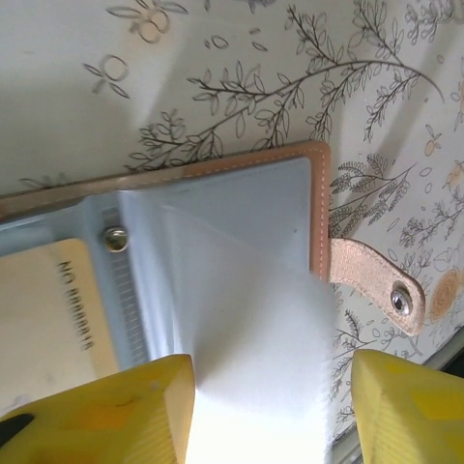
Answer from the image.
> How long is a straight line from the fingertips to the card holder at (234, 223), in cm? Return JSON.
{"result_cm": 4.5}
> How long is a straight line from the fingertips to the tan card at (21, 309), in cm? Return JSON.
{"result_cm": 5.9}
> How long is a straight line from the fingertips to the stud at (401, 301), in cm? Return JSON.
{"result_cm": 5.9}
